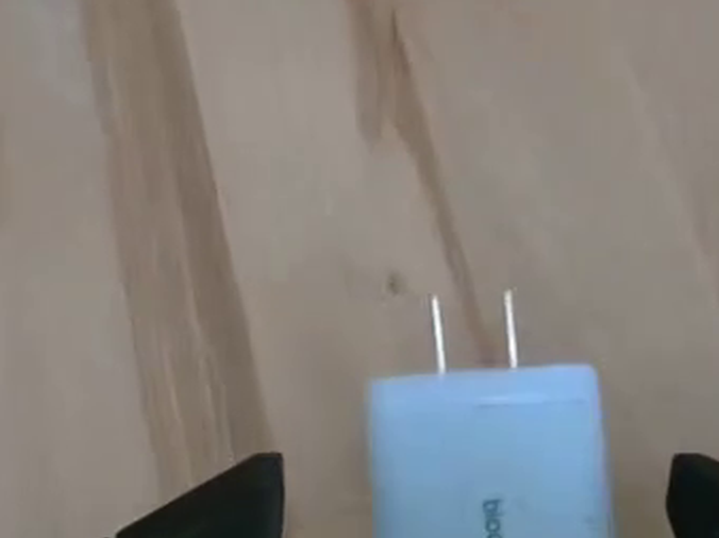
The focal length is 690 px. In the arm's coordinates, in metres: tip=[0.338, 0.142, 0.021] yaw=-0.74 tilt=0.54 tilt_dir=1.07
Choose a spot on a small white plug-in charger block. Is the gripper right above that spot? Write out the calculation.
Small white plug-in charger block: at (486, 507)
Going straight down, the gripper lands at: (474, 477)
Offset right in the picture ≈ 0.002 m
Offset up in the picture ≈ -0.005 m
Picture right, in the arm's axes = (cos(yaw), sin(yaw)) = (cos(-0.74), sin(-0.74)) = (0.738, -0.674)
Picture up, in the arm's axes = (-sin(yaw), cos(yaw)) = (0.674, 0.738)
Move = offset right × picture right + offset up × picture up = 0.002 × (0.738, -0.674) + (-0.005) × (0.674, 0.738) = (-0.002, -0.005) m
Goal = tip + move = (0.338, 0.142) + (-0.002, -0.005) = (0.336, 0.137) m
Length of the move = √((-0.002)² + (-0.005)²) = 0.005 m
Lined up (within 0.02 m)? 0.005 < 0.02, so yes
